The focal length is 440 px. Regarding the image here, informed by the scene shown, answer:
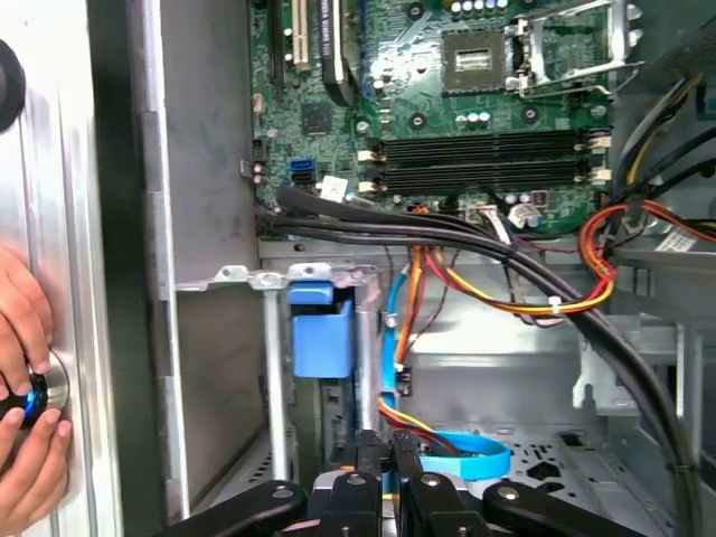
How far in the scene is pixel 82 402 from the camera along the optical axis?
0.383 meters

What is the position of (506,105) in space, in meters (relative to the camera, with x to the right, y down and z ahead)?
(0.100, -0.113, 0.296)

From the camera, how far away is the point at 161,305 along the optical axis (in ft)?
0.594

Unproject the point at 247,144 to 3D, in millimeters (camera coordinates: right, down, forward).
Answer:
(-80, -93, 320)

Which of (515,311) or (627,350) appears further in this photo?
(515,311)

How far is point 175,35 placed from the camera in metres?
0.230

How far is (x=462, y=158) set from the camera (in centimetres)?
29.9

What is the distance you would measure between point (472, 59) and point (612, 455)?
282mm

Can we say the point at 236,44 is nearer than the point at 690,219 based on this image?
No

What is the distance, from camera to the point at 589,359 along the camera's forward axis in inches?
10.22

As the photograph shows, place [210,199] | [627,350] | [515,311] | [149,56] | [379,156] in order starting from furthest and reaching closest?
[379,156]
[210,199]
[515,311]
[627,350]
[149,56]

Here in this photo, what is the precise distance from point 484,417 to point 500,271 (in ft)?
0.362

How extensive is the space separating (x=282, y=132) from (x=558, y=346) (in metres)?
0.253

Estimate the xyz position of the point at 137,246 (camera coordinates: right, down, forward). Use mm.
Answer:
(-88, -11, 175)

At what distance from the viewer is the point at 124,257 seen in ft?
0.576

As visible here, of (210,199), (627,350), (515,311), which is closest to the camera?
(627,350)

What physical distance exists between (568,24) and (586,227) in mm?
136

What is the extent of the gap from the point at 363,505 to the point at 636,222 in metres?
0.234

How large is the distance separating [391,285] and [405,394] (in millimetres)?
78

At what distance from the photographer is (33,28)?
0.365 meters

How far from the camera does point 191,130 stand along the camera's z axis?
24.7 cm

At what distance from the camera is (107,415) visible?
38.0cm
